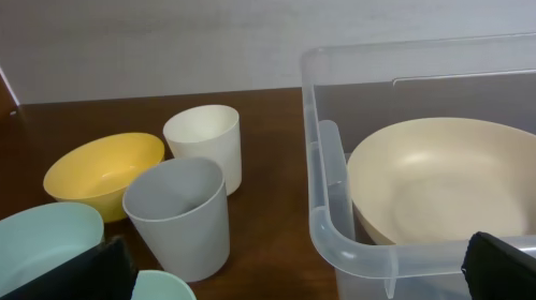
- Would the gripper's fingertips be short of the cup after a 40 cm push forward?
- Nope.
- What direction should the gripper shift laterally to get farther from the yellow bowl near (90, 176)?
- Right.
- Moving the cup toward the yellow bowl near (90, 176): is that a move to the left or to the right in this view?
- Left.
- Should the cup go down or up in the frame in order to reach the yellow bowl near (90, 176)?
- Down.
